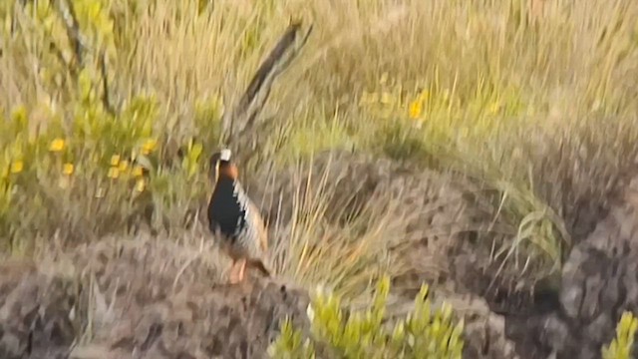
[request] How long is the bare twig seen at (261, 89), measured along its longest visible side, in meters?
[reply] about 0.343 meters
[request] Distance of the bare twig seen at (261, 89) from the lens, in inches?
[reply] about 151.8 inches
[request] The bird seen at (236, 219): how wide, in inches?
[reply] about 4.7 inches
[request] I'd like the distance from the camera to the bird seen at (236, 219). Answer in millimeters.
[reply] about 3629 millimeters
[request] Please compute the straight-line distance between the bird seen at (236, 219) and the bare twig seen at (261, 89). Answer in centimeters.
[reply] about 38.6 centimeters
